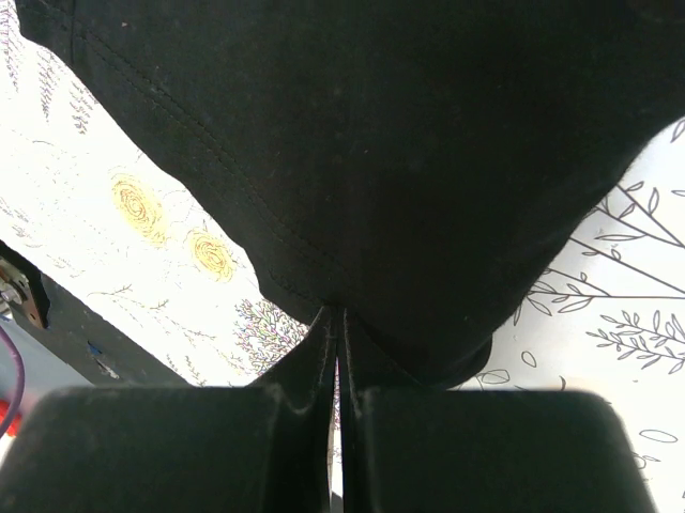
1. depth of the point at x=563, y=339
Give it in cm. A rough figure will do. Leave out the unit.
12
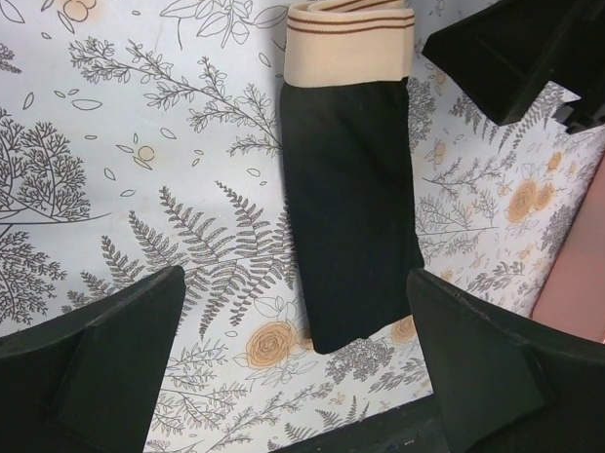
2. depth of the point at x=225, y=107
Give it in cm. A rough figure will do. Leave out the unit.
20
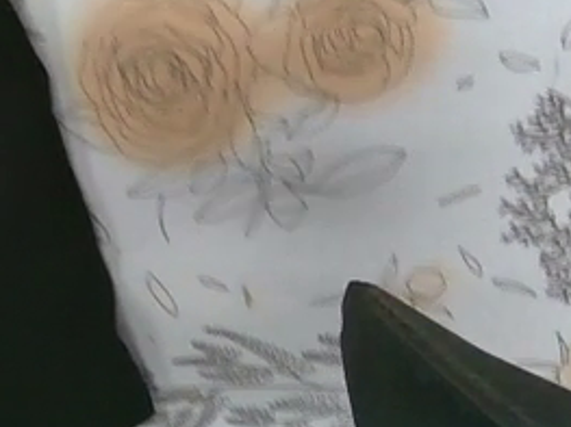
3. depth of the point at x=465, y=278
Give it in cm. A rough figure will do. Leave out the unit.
21
